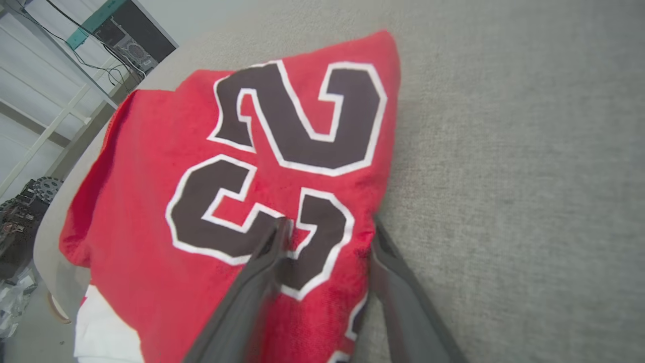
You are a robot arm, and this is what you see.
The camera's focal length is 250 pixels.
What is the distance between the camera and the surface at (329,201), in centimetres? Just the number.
9.5
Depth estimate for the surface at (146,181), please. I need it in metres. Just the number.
0.137
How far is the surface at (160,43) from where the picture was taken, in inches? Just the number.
48.2
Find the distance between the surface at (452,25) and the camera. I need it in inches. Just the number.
4.7
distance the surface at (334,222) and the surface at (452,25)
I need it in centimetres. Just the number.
11.5
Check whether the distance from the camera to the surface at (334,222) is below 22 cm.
yes
